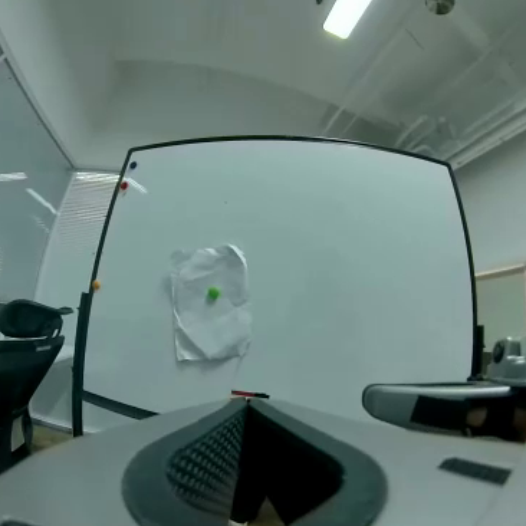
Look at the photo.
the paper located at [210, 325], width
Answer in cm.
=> Close to 20.1 cm.
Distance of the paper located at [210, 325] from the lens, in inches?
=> Roughly 21.4 in.
